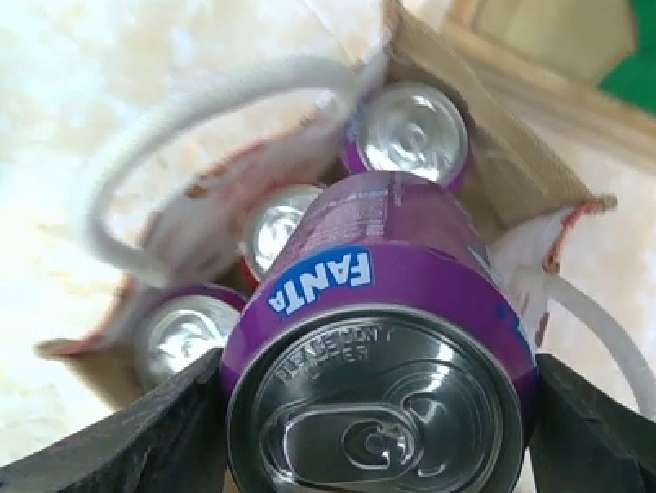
Q1. How much further from the camera does the point at column 655, row 364 appear to be than the point at column 454, row 133?
(A) 5.2 centimetres
(B) 10.4 centimetres
(C) 7.3 centimetres
(D) 3.7 centimetres
A1. B

Q2. What's the distance to the point at column 350, row 420 from the camera position?
(A) 17.1 centimetres
(B) 11.0 centimetres
A2. B

Q3. Give me the range from the camera to the point at column 416, row 31.
(A) 93.3 centimetres
(B) 28.0 centimetres
(C) 51.1 centimetres
A3. B

Q4. Out of the point at column 119, row 448 and the point at column 8, row 397, which is closer in?
(A) the point at column 119, row 448
(B) the point at column 8, row 397
A4. A

Q5. For this image, determine the depth of the point at column 387, row 51.
(A) 28.6 centimetres
(B) 13.3 centimetres
A5. A

Q6. I need the actual distance from the point at column 387, row 51 to the point at column 416, row 31, not the on-screen one. In centimetres, please.
A6. 1.5 centimetres

